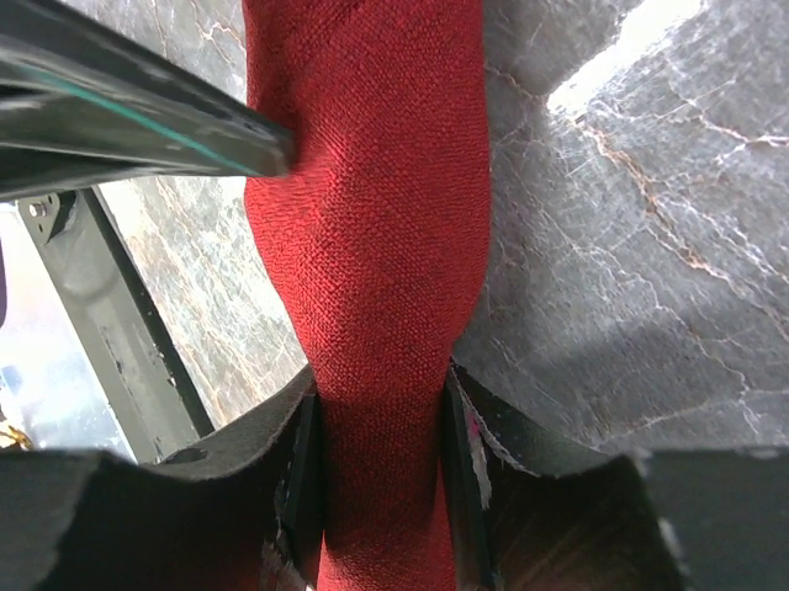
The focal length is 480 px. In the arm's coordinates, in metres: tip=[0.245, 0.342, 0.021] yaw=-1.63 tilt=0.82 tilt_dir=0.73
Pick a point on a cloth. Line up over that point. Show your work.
Cloth: at (371, 237)
Where the gripper would land: (410, 349)
Offset right in the picture ~ 0.021 m (measured parallel to the ground, though from here the point appears left of the landing spot)
Offset up in the picture ~ 0.047 m
Picture right, in the arm's axes = (cos(yaw), sin(yaw)) = (cos(-1.63), sin(-1.63)) = (-0.059, -0.998)
Picture up, in the arm's axes = (-sin(yaw), cos(yaw)) = (0.998, -0.059)
Move = offset right * picture right + offset up * picture up = 0.021 * (-0.059, -0.998) + 0.047 * (0.998, -0.059) = (0.046, -0.024) m
Goal = tip + move = (0.245, 0.342) + (0.046, -0.024) = (0.291, 0.318) m
Distance to move = sqrt(0.046**2 + (-0.024)**2) = 0.052 m
Lined up already (within 0.02 m)? 0.052 >= 0.02, so no
